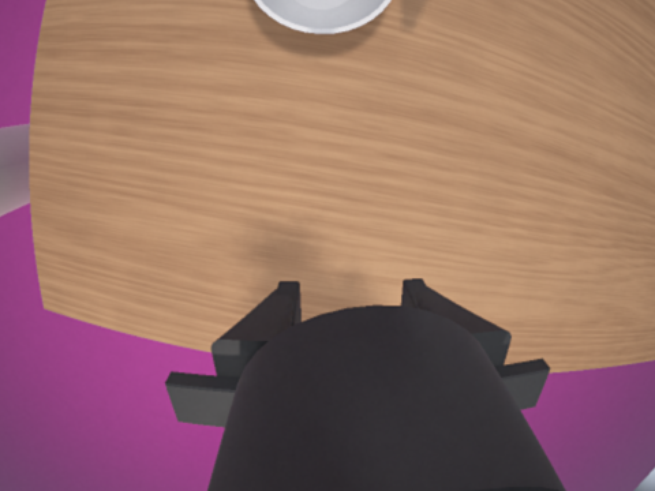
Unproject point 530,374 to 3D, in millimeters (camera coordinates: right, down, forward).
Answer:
(54, 35, 82)

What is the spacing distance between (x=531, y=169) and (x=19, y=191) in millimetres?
470

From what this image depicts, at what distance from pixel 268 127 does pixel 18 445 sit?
9.122 ft

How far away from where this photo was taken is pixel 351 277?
11.05 inches

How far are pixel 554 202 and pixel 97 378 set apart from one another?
1.648m

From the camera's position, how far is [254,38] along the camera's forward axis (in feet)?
0.692

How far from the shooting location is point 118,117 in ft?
0.732

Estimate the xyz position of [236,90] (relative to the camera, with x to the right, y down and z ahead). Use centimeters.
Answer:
(-6.2, -10.5, 22.4)

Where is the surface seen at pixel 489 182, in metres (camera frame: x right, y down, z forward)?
(0.127, -0.048, 0.258)

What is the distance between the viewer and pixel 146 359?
3.969 ft

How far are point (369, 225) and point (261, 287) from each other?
9.7cm

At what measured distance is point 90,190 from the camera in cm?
24.1

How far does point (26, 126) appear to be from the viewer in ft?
0.915

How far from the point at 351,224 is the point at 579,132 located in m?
0.215

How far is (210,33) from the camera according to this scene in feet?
0.679

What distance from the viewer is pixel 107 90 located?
0.214 metres

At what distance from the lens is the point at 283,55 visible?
217mm
